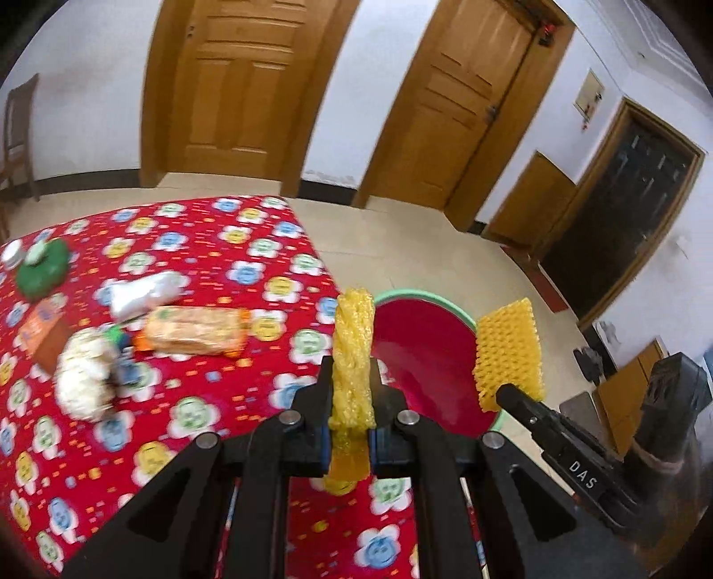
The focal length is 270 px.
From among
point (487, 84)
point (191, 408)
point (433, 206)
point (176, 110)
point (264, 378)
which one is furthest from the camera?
point (433, 206)

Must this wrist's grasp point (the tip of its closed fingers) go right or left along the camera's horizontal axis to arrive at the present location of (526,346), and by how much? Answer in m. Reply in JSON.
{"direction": "right", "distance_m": 0.125}

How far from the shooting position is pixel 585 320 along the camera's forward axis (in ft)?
5.494

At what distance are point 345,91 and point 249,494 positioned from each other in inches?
58.74

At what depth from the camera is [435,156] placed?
1726 mm

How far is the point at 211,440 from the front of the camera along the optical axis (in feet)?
0.208

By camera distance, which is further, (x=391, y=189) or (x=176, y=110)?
(x=391, y=189)

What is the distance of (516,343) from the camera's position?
0.571 feet

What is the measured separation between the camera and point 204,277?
26.1cm

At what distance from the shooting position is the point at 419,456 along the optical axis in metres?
0.062

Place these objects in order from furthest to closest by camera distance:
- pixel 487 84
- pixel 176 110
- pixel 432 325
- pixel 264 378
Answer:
pixel 487 84 → pixel 176 110 → pixel 432 325 → pixel 264 378

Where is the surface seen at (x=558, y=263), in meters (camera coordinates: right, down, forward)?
(1.933, -0.293, 2.055)

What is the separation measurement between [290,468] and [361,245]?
1.387 m

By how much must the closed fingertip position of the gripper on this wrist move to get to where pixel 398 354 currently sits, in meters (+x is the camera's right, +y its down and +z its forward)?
(0.080, 0.073, 0.348)

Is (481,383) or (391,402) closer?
(391,402)

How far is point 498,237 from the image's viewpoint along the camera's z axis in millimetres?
2101

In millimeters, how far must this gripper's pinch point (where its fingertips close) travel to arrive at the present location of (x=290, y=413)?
55

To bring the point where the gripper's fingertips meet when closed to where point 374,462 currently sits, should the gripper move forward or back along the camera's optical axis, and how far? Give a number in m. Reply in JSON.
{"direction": "back", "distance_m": 0.064}

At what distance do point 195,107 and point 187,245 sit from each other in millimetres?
1469

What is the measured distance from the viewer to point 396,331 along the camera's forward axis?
1.436 ft

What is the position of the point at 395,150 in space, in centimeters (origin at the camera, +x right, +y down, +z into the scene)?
(27.6, -95.6, 163.4)

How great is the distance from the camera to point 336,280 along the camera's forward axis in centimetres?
118.8

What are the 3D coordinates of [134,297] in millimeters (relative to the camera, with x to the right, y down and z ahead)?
(-198, 3, 190)

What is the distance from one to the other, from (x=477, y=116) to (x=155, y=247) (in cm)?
206.6

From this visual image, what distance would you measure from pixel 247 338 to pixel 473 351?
0.328m

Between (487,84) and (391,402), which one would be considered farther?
(487,84)

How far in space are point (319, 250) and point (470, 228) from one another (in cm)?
135.0
